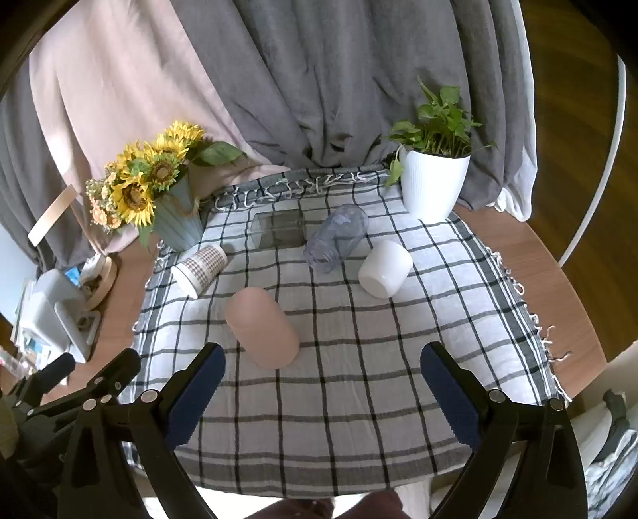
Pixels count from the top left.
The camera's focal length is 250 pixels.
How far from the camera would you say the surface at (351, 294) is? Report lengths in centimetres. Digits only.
37.5
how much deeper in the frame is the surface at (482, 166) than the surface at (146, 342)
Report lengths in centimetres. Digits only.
5.8
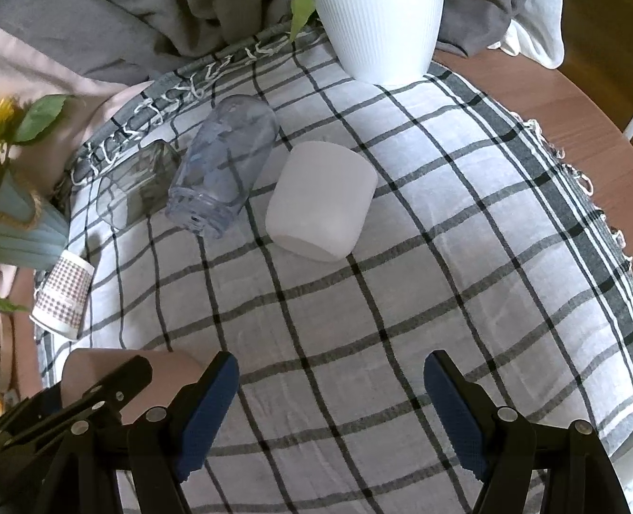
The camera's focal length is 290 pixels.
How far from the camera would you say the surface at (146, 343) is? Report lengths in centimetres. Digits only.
23.2
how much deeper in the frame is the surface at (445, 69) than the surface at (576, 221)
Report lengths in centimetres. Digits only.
8.9
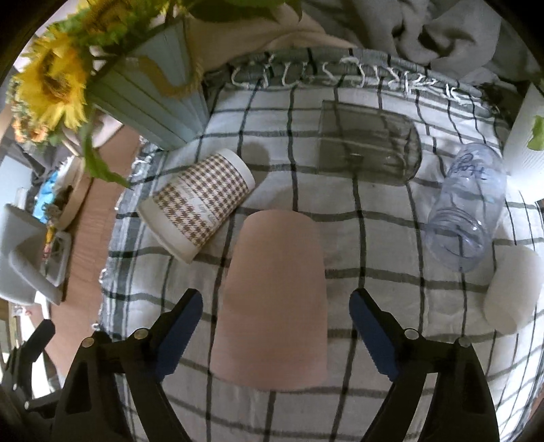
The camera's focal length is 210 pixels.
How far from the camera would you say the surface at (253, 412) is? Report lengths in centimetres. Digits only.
13.5
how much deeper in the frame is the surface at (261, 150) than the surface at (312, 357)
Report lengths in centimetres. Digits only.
12.3
